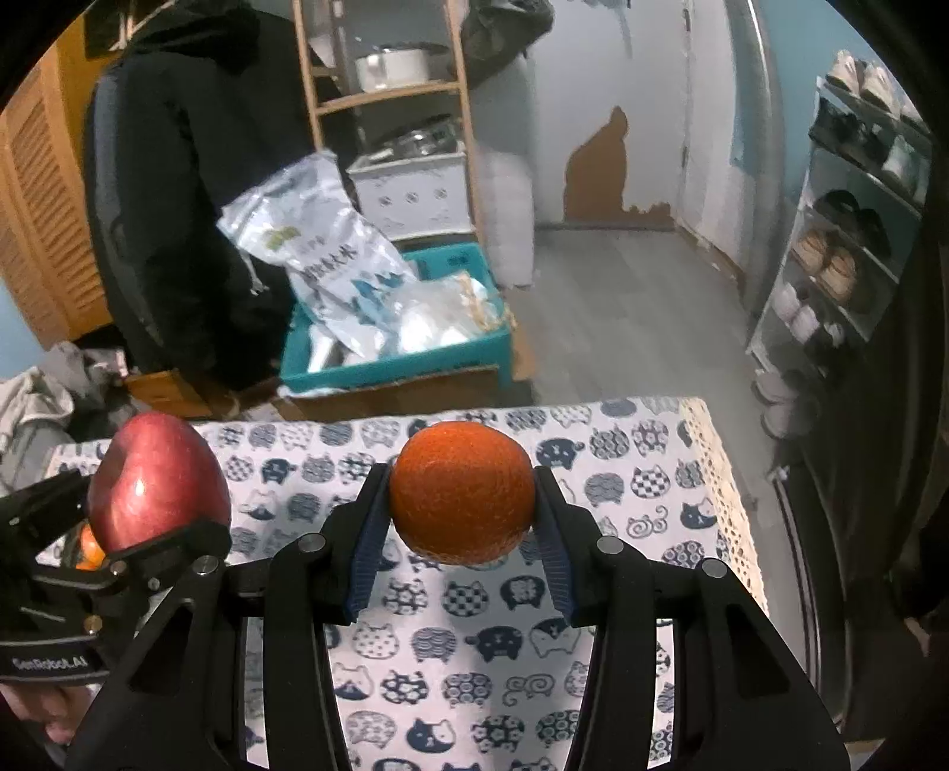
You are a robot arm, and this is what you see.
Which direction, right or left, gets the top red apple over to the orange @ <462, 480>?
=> Right.
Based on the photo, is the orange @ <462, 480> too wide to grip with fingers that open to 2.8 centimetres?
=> Yes.
